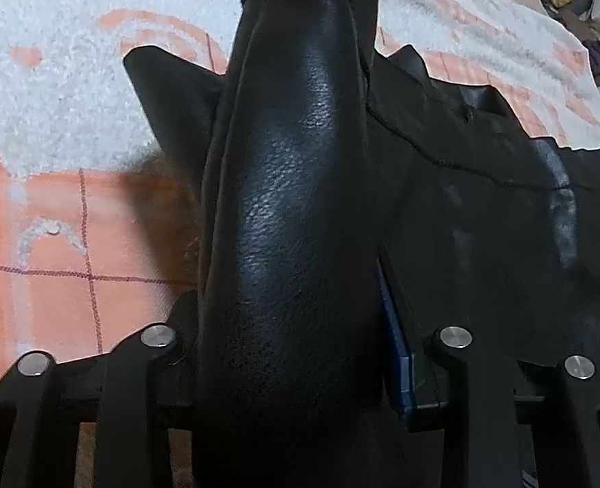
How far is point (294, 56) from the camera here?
9.2 cm

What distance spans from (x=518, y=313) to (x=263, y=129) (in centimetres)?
17.8

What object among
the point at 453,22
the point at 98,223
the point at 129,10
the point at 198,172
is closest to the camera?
the point at 198,172

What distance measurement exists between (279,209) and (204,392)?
38 mm

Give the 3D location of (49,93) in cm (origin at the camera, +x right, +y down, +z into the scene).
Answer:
(-11.0, -6.0, 15.2)

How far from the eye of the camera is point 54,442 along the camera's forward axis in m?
0.058

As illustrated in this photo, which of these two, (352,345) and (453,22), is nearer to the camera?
(352,345)

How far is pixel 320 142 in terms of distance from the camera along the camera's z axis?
0.086m

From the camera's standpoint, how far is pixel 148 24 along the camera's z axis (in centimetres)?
19.4

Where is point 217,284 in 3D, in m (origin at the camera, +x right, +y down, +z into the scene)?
(-0.015, 0.008, 0.079)

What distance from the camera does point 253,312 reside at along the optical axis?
76 millimetres

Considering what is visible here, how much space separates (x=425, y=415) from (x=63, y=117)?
170 mm

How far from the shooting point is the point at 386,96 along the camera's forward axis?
20.0 cm

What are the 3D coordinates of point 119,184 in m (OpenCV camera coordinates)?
(-0.074, -0.022, 0.160)

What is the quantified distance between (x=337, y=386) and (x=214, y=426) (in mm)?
25

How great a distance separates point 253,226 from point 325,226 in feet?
0.047

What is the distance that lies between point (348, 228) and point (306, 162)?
0.053ft

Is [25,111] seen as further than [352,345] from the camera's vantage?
Yes

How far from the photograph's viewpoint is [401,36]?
323 millimetres

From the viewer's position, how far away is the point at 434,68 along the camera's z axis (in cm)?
32.9

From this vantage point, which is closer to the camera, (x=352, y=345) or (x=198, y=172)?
(x=352, y=345)

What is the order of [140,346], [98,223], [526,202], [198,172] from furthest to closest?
1. [526,202]
2. [98,223]
3. [198,172]
4. [140,346]

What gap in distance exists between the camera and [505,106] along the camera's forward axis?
0.294 meters
